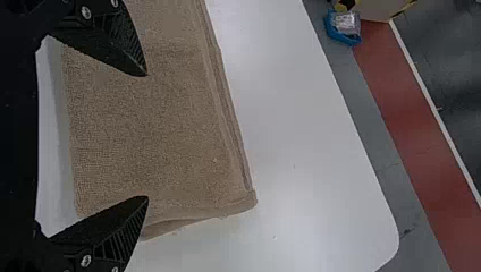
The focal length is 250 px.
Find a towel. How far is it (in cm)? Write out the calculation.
Pixel: (158, 150)
Edge pixels: (70, 136), (230, 96)
Size in pixels = sqrt((230 - 70)^2 + (136 - 96)^2) = 165 px
Real size: about 16.9 cm
Distance = focal length * real size / size in pixels = 250 * 16.9 / 165 = 25.6 cm
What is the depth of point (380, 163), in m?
1.689
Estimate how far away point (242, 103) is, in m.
0.323
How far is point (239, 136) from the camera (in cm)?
29.5
